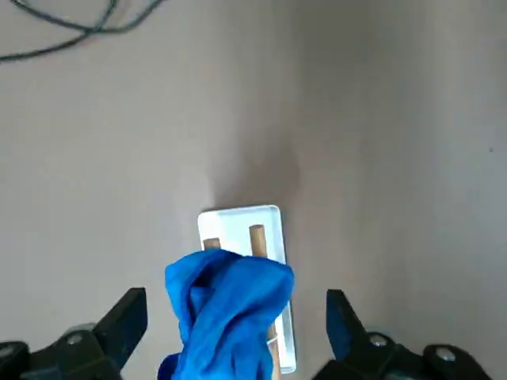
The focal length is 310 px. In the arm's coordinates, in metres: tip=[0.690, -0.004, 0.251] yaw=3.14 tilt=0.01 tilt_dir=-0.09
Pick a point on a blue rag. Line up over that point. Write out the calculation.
Blue rag: at (227, 296)
Spot straight below the gripper: (250, 228)
Error right in the image ≈ -0.016 m
Error up in the image ≈ -0.041 m
Image right, in the arm's axes = (cos(yaw), sin(yaw)) = (cos(3.14), sin(3.14)) = (-1.000, 0.002)
Image up, in the arm's axes = (-sin(yaw), cos(yaw)) = (-0.002, -1.000)
Move = error right · image right + error up · image up = -0.016 · (-1.000, 0.002) + (-0.041) · (-0.002, -1.000) = (0.016, 0.041) m
New position = tip + move = (0.690, -0.004) + (0.016, 0.041) = (0.706, 0.037) m
Length of the move = √(0.016² + 0.041²) = 0.044 m
Lined up already (within 0.02 m)? 0.044 ≥ 0.02, so no
